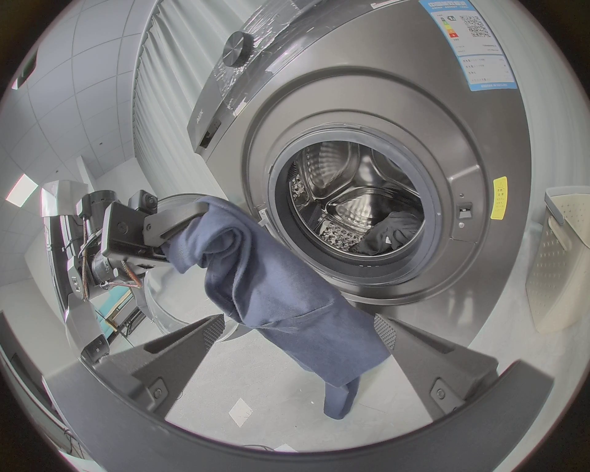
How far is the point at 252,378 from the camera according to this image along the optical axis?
515mm

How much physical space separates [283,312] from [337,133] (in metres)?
0.214

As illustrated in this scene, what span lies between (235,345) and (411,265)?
86.9 centimetres

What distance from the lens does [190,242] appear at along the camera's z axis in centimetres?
10.9

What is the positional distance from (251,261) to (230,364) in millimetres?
815

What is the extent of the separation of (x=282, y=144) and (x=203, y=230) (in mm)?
202

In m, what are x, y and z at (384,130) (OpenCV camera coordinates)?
(0.105, -0.123, 0.151)

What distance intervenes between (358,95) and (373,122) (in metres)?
0.037

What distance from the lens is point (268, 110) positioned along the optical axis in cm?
20.8

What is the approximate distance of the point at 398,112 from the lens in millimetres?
130

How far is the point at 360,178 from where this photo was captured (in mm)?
477

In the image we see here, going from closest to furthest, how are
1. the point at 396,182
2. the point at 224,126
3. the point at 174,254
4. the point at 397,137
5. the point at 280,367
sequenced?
the point at 174,254, the point at 397,137, the point at 224,126, the point at 396,182, the point at 280,367

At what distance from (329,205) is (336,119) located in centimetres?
46.4

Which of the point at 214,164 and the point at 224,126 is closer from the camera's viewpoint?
the point at 224,126

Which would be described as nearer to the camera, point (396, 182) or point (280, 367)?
point (396, 182)

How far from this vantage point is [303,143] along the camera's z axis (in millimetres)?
213

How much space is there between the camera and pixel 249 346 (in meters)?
0.669

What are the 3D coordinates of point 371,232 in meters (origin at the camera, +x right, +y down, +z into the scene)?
(0.217, -0.010, 0.431)

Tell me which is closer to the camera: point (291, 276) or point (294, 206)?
point (291, 276)

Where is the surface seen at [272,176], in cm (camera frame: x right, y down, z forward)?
(-4.3, -11.1, 28.8)

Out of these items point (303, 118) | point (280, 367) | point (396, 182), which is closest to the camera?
point (303, 118)

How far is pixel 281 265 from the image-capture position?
0.450ft

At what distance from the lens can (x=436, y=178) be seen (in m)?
0.146
